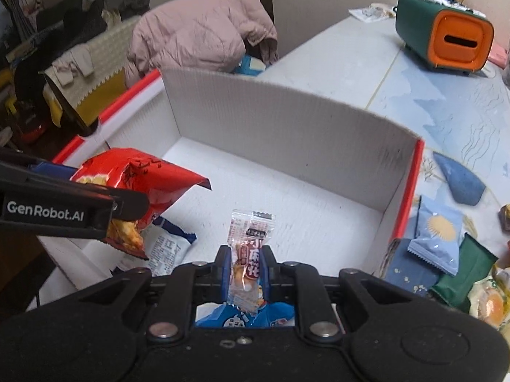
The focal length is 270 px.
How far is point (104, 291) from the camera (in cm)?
7.2
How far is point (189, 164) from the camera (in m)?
0.332
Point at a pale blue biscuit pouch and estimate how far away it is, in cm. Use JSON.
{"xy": [438, 228], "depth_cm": 22.0}
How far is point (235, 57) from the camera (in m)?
0.815
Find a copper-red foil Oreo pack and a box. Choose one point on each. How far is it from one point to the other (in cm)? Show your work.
Copper-red foil Oreo pack: at (132, 169), depth ~ 17.5 cm
Box: at (335, 171), depth ~ 25.9 cm
Gap across the image ~ 16.6 cm
Depth gap = 25.9 - 17.5 = 8.4 cm
Total distance = sqrt(gap across the image**2 + depth gap**2) = sqrt(16.6**2 + 8.4**2) = 18.6 cm
